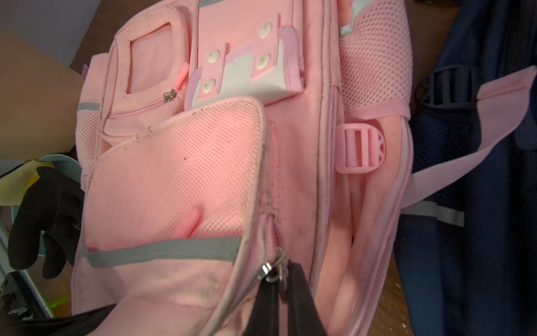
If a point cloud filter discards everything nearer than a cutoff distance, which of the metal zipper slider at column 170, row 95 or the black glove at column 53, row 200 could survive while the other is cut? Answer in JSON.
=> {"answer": "the black glove"}
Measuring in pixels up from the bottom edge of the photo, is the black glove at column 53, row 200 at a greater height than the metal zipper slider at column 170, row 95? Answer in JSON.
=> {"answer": "no"}
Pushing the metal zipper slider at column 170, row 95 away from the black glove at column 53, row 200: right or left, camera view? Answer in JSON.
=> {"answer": "right"}
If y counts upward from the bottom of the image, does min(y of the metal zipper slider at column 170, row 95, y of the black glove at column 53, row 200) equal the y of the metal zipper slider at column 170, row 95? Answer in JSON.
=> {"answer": "no"}
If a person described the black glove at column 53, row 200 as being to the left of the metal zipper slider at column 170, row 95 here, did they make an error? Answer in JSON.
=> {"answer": "no"}
